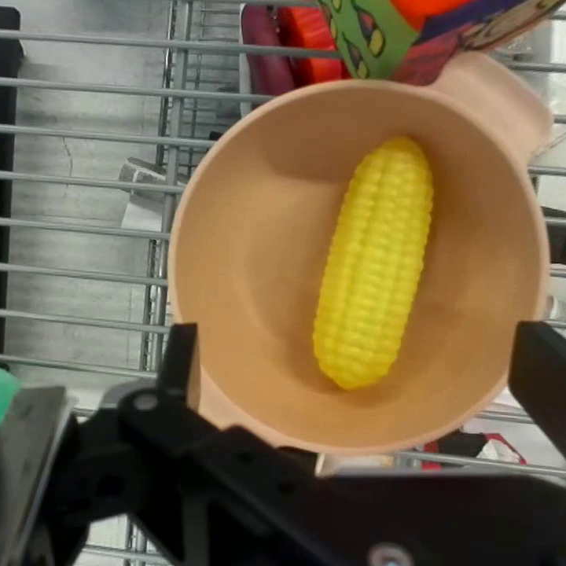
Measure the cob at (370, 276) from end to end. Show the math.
Physical span ≈ 9.3 cm
Endpoints: (343, 388), (406, 137)
Span in pixels = √((406 − 343)² + (388 − 137)²) = 259 px
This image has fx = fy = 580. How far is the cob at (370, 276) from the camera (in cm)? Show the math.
Distance = focal length × physical span / span in pixels = 580 × 9.3 / 259 = 20.8 cm
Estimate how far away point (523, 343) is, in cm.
15.5
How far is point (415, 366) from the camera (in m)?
0.216
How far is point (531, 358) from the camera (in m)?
0.151
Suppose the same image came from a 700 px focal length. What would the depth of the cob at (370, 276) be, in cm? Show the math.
Distance = focal length × physical span / span in pixels = 700 × 9.3 / 259 = 25.1 cm
